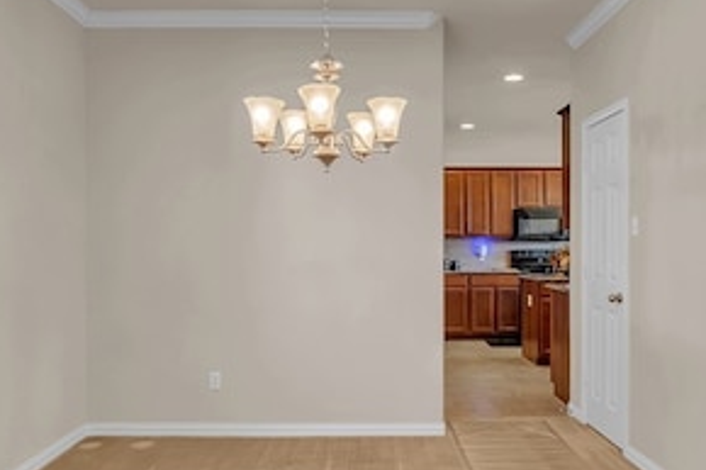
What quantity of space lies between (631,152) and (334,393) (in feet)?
7.38

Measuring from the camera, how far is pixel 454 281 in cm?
928

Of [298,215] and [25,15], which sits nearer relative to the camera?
[25,15]

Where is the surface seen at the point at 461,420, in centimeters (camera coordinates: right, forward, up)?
(73, 489, -126)

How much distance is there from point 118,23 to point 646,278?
3456 millimetres

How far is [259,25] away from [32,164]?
1595mm

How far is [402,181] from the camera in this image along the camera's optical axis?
14.8 feet

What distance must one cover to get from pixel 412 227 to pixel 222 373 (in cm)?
149

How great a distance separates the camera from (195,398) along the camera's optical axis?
4517 mm

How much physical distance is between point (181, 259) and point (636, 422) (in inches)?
111

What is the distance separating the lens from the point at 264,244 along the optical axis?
4517 millimetres

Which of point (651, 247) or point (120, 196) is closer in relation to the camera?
point (651, 247)

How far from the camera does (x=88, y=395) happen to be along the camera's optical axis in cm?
453

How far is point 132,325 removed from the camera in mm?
4537

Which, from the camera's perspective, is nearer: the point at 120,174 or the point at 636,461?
the point at 636,461

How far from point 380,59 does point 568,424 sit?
265 centimetres

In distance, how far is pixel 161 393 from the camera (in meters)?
4.52

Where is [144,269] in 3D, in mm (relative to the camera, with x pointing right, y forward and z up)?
(-1303, 4538, -216)

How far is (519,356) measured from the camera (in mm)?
7842

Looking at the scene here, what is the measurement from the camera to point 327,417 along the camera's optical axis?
177 inches

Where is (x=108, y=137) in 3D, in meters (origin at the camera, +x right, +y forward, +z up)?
(-1.53, 4.56, 0.60)
